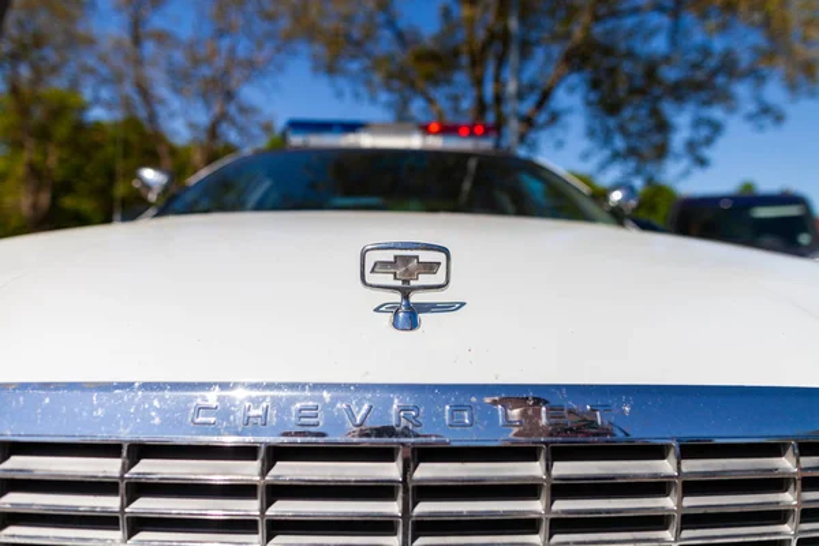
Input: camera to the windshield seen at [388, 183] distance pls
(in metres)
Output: 3.56
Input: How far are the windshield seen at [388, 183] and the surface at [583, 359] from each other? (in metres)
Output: 1.41
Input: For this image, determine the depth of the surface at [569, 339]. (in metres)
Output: 2.35
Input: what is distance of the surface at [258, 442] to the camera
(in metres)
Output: 2.26
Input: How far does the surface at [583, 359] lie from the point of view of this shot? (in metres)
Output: 2.32
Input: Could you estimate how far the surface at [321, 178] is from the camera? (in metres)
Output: 3.51
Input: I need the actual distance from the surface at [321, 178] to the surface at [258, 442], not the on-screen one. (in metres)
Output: 1.42
